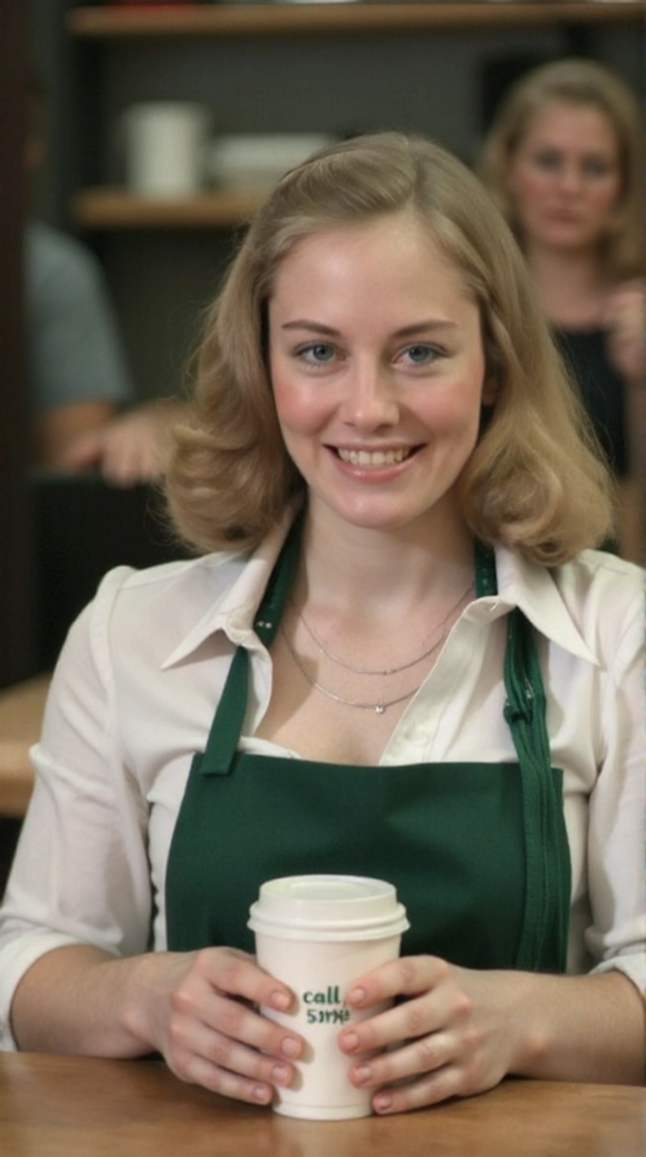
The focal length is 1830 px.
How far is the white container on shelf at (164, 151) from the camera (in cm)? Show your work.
Endpoints: (164, 102), (164, 200)
Actual size ≈ 22.5 cm
Size in pixels = 200 - 102 = 98 px
Distance from the camera = focal length × actual size / size in pixels = 1830 × 22.5 / 98 = 420.2 cm
